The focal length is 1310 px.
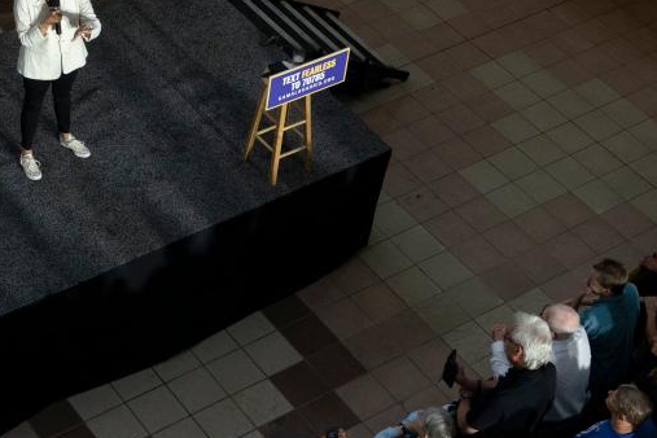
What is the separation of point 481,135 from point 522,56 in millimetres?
1193

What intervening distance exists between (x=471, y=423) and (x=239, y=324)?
2553mm

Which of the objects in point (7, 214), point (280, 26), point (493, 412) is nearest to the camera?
point (493, 412)

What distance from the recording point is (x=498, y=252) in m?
9.35

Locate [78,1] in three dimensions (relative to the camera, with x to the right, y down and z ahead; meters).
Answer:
(-1.40, -1.21, 7.28)

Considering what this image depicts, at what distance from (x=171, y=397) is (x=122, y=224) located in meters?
1.14

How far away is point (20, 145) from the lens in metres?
8.25

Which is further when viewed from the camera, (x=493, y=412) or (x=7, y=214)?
(x=7, y=214)

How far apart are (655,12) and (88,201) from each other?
19.9 feet

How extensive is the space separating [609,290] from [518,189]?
2.93m

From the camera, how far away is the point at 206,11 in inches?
378

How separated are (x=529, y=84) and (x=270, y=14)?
2.28 metres

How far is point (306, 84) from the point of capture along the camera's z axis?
8.04 meters

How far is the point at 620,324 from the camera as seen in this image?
6.98 meters

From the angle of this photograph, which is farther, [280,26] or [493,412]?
[280,26]

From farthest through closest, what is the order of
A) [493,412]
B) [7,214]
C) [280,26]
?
[280,26]
[7,214]
[493,412]

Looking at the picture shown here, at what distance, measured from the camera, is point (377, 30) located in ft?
36.4

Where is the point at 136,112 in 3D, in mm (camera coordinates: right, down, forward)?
(-1278, -713, 8685)

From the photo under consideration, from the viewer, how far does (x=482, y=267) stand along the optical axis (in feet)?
30.3

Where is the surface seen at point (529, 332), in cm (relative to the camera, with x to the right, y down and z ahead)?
(96, 54, 628)

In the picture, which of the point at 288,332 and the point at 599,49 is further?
the point at 599,49

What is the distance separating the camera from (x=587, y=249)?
945 centimetres

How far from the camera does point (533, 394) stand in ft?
20.9
